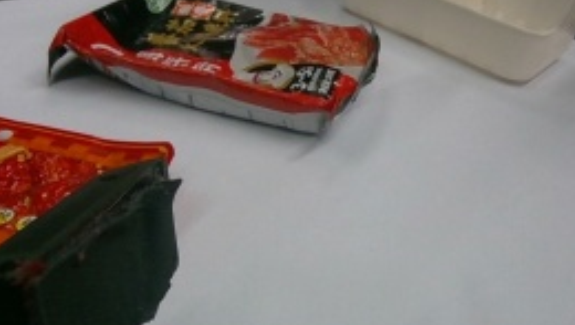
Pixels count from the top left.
[request] Estimate the camera's range to the point at column 186, row 197.
A) 10.0 in
B) 5.7 in
C) 3.2 in
[reply] A
[request] Report the depth value at the point at column 96, row 153.
A) 38.8 in
B) 19.5 in
C) 77.0 in
D) 9.8 in
[reply] D
[request] How far off is the point at column 328, row 310 from whoever took this picture?
A) 15.1 in
B) 28.5 in
C) 53.6 in
D) 8.0 in
[reply] D
